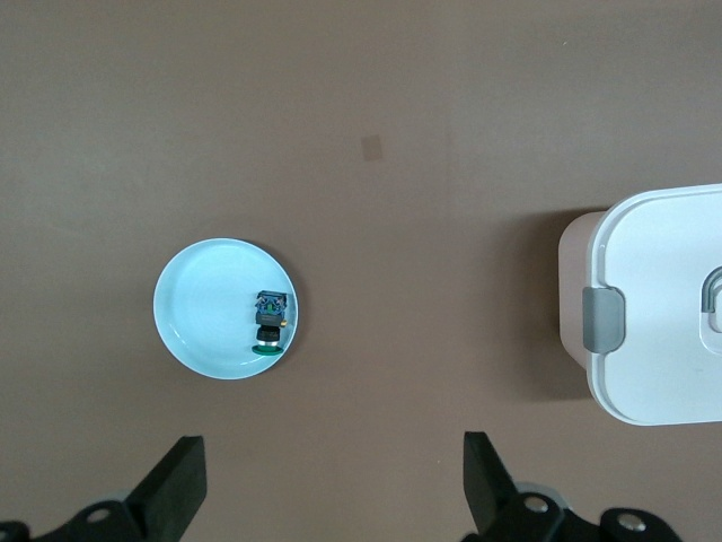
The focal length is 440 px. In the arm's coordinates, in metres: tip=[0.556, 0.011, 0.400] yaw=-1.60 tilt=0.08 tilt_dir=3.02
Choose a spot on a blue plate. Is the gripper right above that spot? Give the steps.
Blue plate: at (209, 287)
Going straight down, the gripper lands at: (359, 271)
Offset right in the picture ~ -0.195 m
Offset up in the picture ~ -0.018 m
Picture right, in the arm's axes = (cos(yaw), sin(yaw)) = (cos(-1.60), sin(-1.60)) = (-0.029, -1.000)
Picture up, in the arm's axes = (-sin(yaw), cos(yaw)) = (1.000, -0.029)
Move = offset right * picture right + offset up * picture up = -0.195 * (-0.029, -1.000) + (-0.018) * (1.000, -0.029) = (-0.012, 0.196) m
Goal = tip + move = (0.556, 0.011) + (-0.012, 0.196) = (0.544, 0.207) m
Distance to move = sqrt((-0.012)**2 + 0.196**2) = 0.196 m
Lined up (within 0.02 m)? 0.196 >= 0.02, so no
